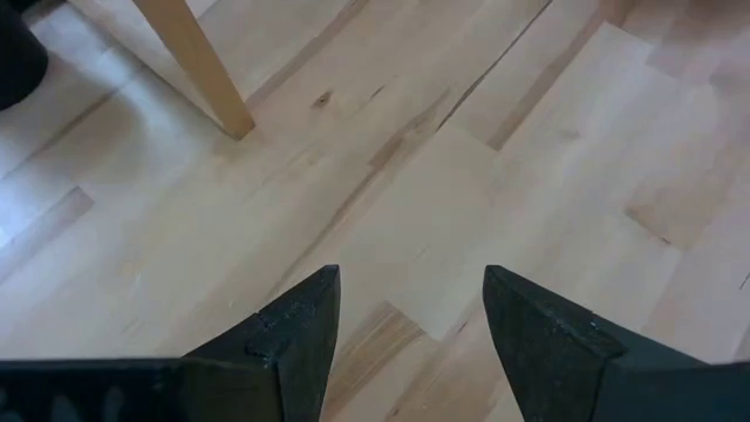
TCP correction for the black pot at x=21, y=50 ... Left 283mm, up 75mm.
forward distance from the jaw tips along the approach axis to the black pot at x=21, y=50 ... 215mm.
